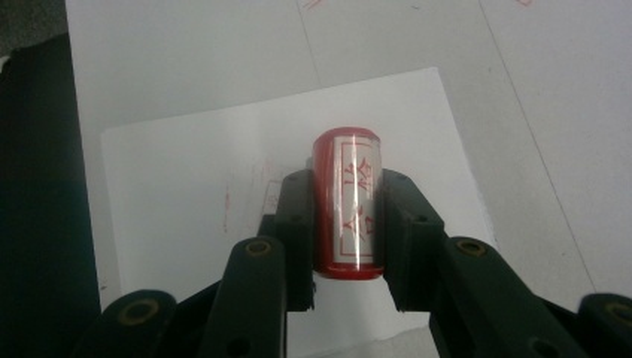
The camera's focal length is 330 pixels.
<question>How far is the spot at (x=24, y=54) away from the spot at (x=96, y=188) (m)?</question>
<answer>0.094m.</answer>
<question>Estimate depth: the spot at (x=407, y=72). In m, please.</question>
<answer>0.153m.</answer>
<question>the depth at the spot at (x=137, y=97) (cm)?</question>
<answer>14.3cm.</answer>
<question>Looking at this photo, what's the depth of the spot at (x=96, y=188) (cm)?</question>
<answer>13.3cm.</answer>
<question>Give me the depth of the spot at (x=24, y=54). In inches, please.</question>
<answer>6.5in.</answer>
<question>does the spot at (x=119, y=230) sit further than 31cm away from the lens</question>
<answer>No.</answer>
